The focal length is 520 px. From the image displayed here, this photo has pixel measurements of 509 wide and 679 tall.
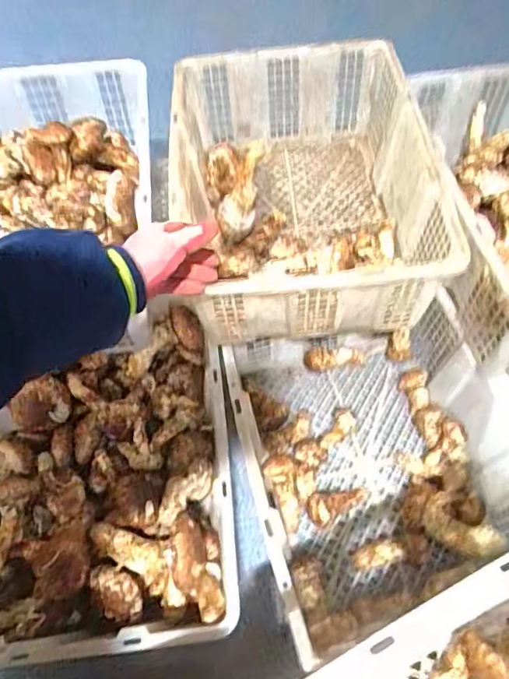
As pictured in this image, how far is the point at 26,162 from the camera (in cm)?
76.5

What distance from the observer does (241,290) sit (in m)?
0.60

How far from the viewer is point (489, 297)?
2.140 feet

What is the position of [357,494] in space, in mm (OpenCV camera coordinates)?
(149, 224, 745)

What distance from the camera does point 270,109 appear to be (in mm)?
906

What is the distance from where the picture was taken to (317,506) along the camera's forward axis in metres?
0.72

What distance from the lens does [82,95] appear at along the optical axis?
856 millimetres

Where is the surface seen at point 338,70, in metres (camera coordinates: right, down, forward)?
(0.141, -0.450, 0.864)

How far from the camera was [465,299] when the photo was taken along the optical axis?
729 mm

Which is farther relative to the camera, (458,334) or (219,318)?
(458,334)

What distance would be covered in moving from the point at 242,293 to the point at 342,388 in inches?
12.55

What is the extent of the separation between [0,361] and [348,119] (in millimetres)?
772

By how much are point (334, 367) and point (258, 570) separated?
336 millimetres

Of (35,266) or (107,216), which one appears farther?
(107,216)

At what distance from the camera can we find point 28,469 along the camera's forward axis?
699mm

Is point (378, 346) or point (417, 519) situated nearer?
point (417, 519)

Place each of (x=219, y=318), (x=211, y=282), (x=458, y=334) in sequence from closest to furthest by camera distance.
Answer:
(x=211, y=282), (x=219, y=318), (x=458, y=334)

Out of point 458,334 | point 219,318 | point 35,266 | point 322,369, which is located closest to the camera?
point 35,266

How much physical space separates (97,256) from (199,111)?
1.923 feet

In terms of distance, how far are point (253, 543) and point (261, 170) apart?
2.046ft

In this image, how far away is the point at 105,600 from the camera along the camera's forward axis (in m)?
0.60

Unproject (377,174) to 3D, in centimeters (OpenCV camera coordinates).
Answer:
(21.0, -28.0, 87.8)

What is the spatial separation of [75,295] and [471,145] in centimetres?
74.4
